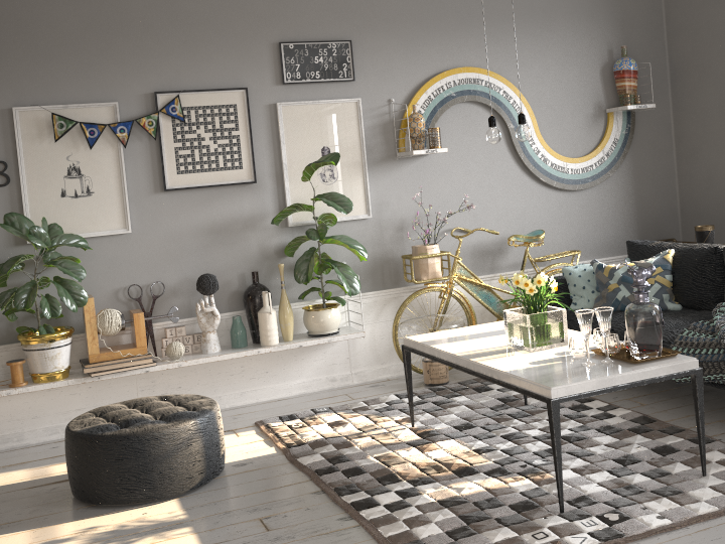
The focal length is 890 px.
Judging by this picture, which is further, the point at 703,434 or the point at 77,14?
the point at 77,14

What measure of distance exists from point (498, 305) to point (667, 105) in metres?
2.19

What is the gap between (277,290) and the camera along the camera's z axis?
5.80 m

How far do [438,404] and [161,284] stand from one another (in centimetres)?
184

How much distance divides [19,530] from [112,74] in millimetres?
2682

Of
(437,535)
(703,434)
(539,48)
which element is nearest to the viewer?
(437,535)

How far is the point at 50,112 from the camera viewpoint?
5.23m

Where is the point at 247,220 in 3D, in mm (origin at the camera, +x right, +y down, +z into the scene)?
(-733, -333, 5701)

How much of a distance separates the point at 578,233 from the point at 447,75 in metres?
1.56

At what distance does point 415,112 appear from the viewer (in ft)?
19.4

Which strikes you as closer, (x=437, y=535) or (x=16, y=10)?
(x=437, y=535)

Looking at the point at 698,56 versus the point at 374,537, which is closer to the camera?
the point at 374,537

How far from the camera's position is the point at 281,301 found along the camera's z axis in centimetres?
558

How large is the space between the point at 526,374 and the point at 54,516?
218 centimetres

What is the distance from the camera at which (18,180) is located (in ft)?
17.1

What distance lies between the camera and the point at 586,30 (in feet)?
21.3

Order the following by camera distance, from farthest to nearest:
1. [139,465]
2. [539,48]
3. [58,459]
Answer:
[539,48] > [58,459] > [139,465]

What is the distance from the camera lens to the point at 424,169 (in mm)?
6108

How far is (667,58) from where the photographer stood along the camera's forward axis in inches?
266

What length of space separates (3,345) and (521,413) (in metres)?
2.97

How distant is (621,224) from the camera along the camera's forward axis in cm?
671

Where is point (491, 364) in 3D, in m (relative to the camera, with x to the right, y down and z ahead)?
(0.57, 0.40, 3.91)

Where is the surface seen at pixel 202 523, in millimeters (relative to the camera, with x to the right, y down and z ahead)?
(-661, 1040, 3814)
